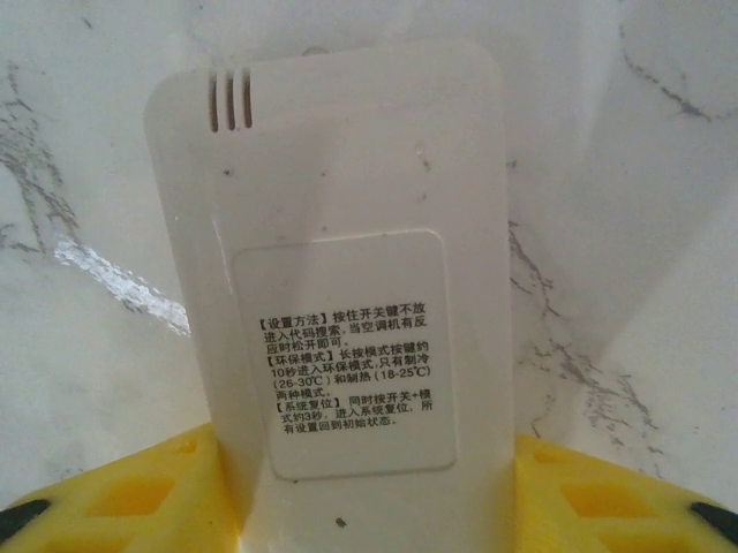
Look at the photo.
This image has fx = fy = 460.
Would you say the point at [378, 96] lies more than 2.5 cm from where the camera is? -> yes
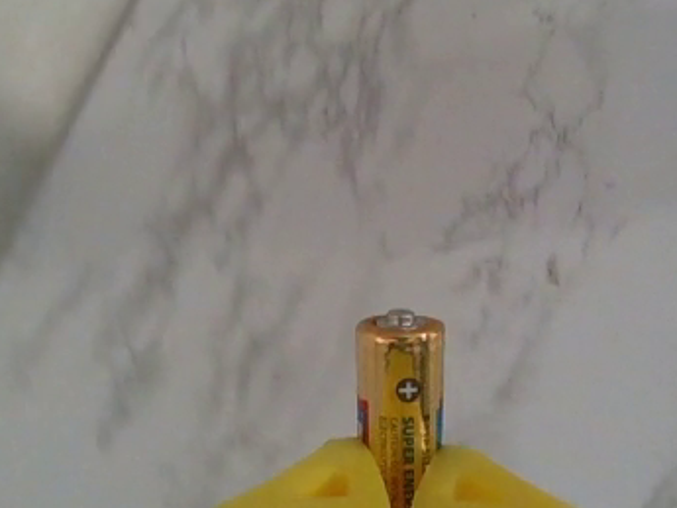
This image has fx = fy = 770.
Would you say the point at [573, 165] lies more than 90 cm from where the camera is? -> no
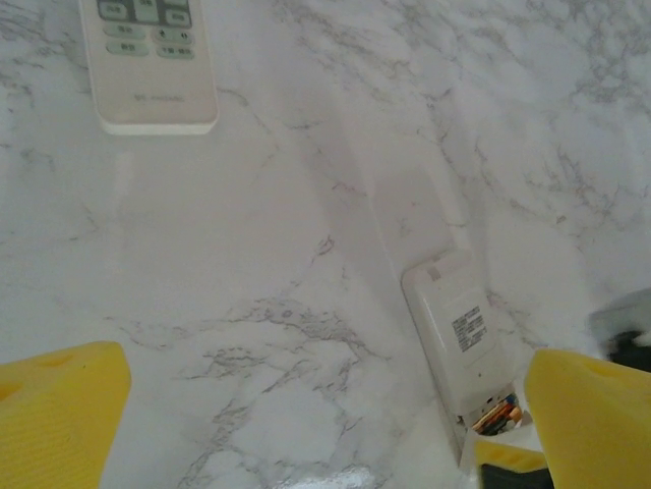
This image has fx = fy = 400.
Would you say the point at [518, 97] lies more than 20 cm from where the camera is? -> yes
